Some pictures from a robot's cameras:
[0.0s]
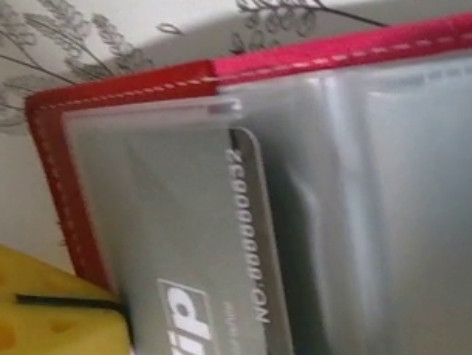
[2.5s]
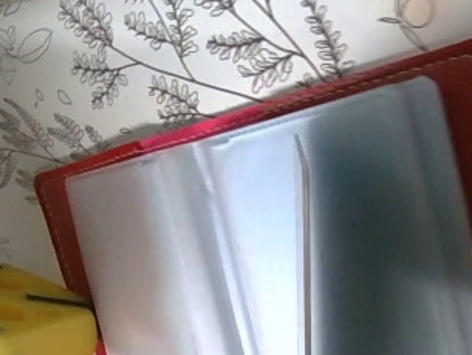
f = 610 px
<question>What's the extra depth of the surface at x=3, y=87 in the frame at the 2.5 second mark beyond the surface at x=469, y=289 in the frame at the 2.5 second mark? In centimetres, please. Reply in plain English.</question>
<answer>10.1 centimetres farther.</answer>
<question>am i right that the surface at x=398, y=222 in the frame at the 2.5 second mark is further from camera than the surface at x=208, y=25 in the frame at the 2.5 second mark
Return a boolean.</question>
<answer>false</answer>
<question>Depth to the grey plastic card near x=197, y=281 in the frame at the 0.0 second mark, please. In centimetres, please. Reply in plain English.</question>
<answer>It's 10.8 centimetres away.</answer>
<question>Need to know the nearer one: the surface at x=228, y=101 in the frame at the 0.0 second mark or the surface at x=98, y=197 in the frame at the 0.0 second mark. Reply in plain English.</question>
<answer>The nearer one is the surface at x=228, y=101 in the frame at the 0.0 second mark.</answer>
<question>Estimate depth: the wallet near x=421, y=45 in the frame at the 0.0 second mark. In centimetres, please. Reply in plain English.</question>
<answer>Roughly 7.7 centimetres from the viewpoint.</answer>
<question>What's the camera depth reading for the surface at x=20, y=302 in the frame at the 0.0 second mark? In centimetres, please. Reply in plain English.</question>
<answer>The surface at x=20, y=302 in the frame at the 0.0 second mark sits about 12.0 centimetres away.</answer>
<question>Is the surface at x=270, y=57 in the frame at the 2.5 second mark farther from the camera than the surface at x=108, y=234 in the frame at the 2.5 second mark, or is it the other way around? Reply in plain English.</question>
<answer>The surface at x=108, y=234 in the frame at the 2.5 second mark is further away.</answer>
